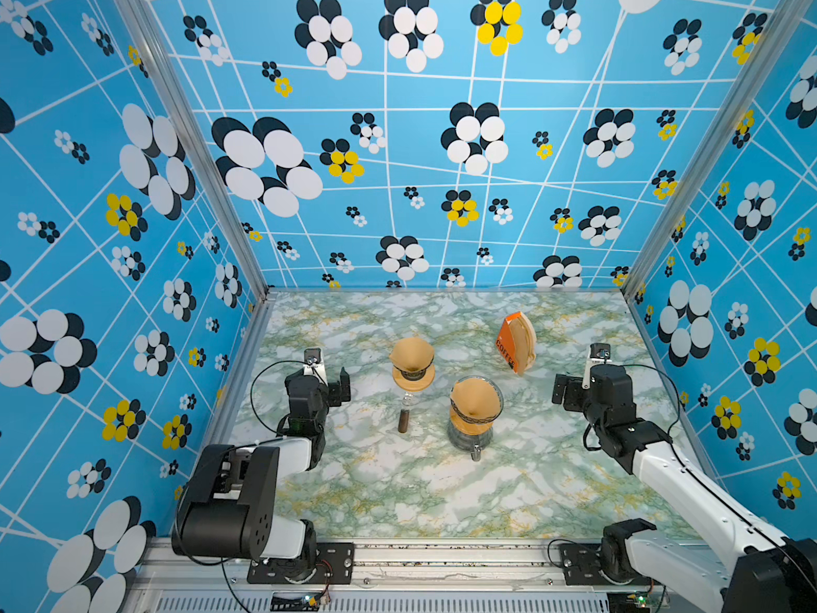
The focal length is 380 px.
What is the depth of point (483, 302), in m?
1.202
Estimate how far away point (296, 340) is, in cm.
110.6
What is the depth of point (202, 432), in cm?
96.4
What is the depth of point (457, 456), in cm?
89.2
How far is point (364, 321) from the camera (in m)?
1.152
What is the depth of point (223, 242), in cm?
106.8
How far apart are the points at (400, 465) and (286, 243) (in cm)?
71.3
